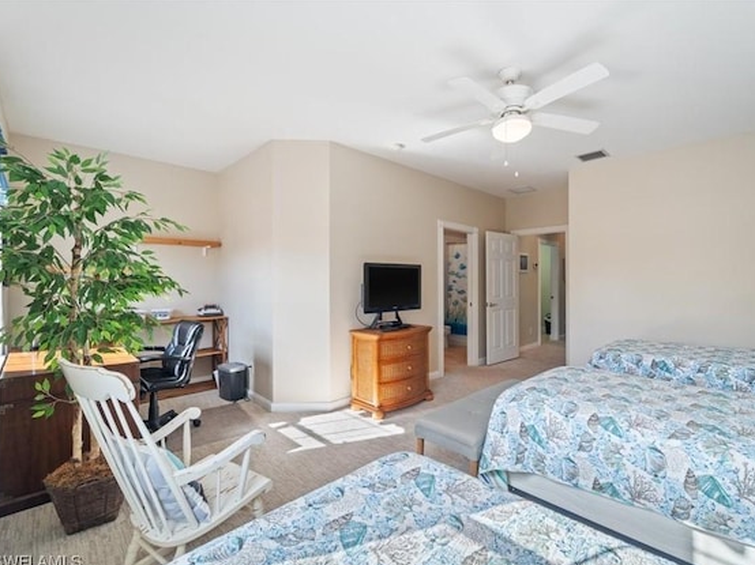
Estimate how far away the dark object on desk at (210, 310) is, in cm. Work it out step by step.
Endpoints: (197, 310), (222, 309)
Real size ≈ 31.2 cm
Size in pixels = √((222 - 197)² + (310 - 309)²) = 25 px
Focal length ≈ 370 px
Distance = focal length × real size / size in pixels = 370 × 31.2 / 25 = 461.8 cm
